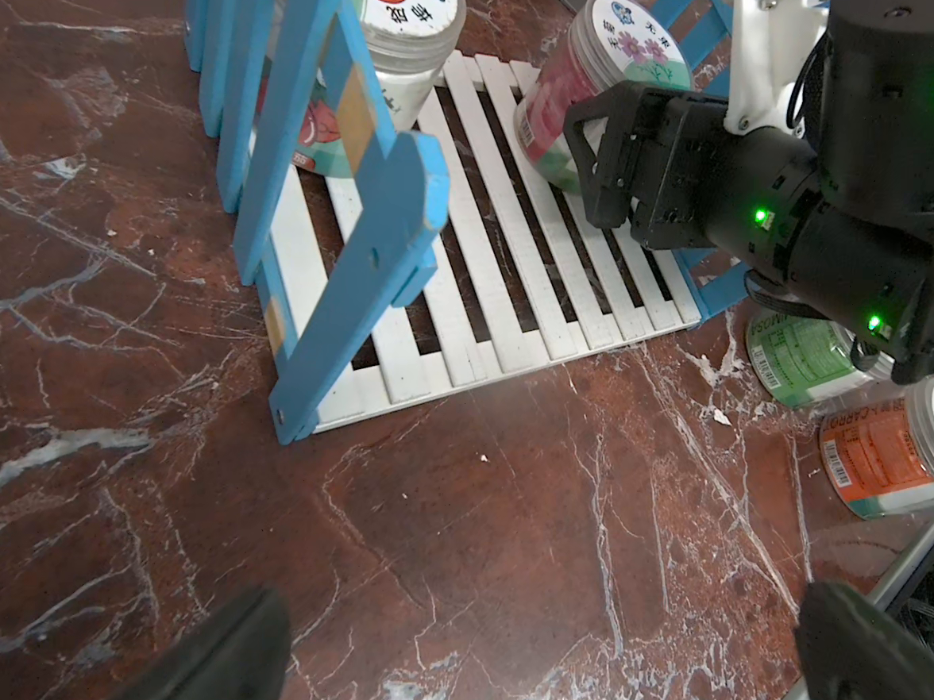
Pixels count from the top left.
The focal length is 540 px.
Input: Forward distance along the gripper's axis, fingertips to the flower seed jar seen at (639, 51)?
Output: 28.3 centimeters.
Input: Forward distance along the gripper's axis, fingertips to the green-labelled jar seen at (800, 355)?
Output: 27.8 centimeters.
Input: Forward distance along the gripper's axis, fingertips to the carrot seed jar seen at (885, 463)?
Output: 23.8 centimeters.
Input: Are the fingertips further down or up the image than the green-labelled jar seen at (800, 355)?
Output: Down.
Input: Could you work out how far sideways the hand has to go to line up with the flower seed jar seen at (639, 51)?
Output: 5.8 centimeters right.
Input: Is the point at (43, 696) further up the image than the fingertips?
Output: No.
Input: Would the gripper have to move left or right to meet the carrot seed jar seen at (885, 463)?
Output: Right.
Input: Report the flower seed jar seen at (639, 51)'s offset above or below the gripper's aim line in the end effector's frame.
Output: 7.3 centimeters up.
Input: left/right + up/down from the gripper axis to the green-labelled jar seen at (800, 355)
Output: 19.3 centimeters right / 12.0 centimeters down.
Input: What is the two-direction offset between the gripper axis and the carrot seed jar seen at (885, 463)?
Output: 25.2 centimeters right / 18.3 centimeters down.
